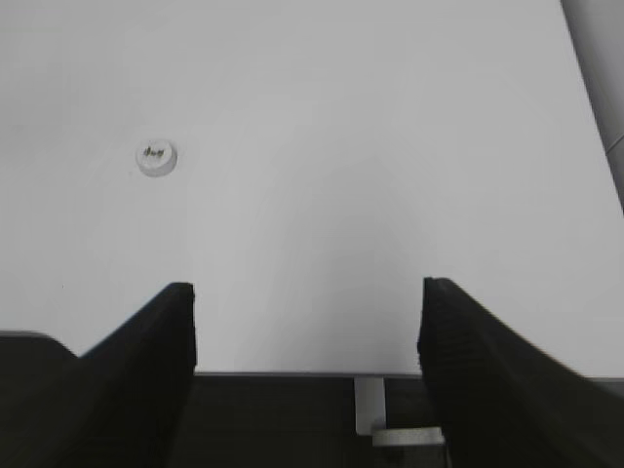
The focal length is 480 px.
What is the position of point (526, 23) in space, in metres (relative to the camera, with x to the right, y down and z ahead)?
(0.211, -0.191, 0.479)

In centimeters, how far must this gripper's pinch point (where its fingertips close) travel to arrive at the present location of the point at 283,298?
23.2

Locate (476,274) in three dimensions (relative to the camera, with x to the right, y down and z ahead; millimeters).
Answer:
(122, 44, 362)

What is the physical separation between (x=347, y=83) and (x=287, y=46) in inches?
2.80

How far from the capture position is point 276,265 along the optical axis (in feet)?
1.184

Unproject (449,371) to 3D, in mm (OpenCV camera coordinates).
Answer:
(28, 32, 100)

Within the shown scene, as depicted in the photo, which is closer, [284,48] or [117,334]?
[117,334]

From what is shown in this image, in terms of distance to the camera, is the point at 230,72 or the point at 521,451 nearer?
the point at 521,451

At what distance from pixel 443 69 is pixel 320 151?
0.487 feet

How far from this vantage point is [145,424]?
0.289 feet

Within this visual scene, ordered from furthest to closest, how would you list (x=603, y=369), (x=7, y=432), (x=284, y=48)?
(x=284, y=48), (x=603, y=369), (x=7, y=432)

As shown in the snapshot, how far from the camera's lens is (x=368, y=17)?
47.7 centimetres

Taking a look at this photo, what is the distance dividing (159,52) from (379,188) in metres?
0.244

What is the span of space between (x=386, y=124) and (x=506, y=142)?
0.104 m

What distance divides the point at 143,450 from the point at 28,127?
1.318 feet

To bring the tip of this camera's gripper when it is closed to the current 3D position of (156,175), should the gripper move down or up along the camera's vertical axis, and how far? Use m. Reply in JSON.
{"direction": "up", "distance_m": 0.058}

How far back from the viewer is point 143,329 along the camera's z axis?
0.092m

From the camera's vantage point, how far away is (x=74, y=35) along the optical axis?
0.454 metres

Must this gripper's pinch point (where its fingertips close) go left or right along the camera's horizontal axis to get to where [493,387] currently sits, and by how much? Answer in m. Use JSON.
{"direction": "right", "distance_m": 0.031}

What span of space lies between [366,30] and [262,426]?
758mm

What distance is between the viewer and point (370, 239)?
373 mm

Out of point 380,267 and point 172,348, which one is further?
point 380,267

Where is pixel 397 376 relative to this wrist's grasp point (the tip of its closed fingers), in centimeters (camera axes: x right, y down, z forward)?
(5.9, 8.6, 21.2)

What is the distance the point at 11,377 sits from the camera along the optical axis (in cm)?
32.4

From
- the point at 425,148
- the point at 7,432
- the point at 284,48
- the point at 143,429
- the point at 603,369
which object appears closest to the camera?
the point at 7,432

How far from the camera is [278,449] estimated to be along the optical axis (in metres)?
0.909

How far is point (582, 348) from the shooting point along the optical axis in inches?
13.37
